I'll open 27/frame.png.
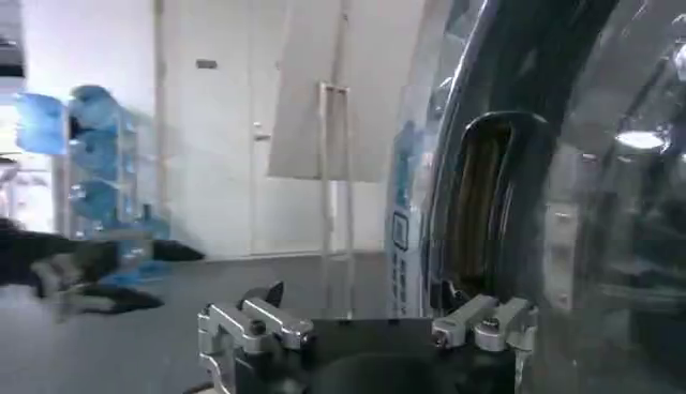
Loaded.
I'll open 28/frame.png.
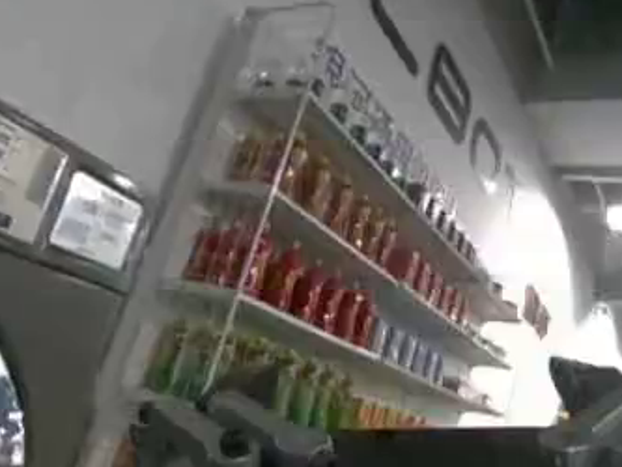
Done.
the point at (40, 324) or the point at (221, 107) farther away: the point at (221, 107)
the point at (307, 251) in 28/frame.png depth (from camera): 6.2 ft
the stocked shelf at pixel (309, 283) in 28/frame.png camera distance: 6.3 ft
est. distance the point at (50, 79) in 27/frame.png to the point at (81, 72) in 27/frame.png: 0.6 ft
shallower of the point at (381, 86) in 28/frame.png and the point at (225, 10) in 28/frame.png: the point at (225, 10) in 28/frame.png
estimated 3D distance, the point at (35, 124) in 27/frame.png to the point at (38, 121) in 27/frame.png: 0.1 ft
